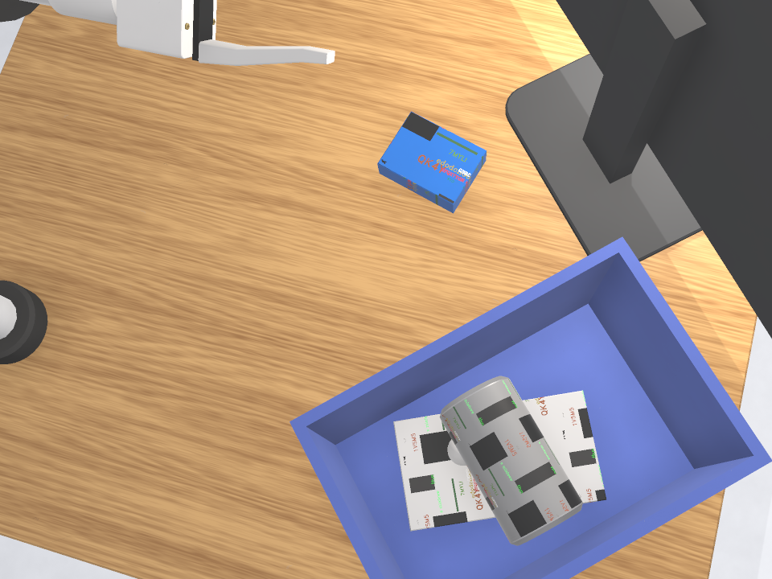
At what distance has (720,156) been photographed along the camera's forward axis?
681 millimetres

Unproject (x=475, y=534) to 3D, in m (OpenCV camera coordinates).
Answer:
(0.083, 0.226, 0.797)

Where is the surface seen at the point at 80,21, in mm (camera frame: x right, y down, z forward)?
(-346, -303, 977)

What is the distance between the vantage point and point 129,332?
0.877 metres

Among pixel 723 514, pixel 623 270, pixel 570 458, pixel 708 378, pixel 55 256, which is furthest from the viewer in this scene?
pixel 723 514

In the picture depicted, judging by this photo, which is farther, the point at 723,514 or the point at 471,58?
the point at 723,514

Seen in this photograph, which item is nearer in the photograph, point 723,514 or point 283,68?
point 283,68

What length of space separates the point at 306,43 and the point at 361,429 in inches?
16.77

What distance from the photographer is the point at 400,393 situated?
75.4cm

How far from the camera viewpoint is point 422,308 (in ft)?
2.820

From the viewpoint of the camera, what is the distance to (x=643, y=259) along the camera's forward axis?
0.850 m

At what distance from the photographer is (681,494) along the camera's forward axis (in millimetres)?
655

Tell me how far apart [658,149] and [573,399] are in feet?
0.786

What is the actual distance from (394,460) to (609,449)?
201 mm

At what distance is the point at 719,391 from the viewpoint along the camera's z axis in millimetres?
650

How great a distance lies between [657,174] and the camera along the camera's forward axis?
2.840 ft

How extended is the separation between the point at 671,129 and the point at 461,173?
209 millimetres
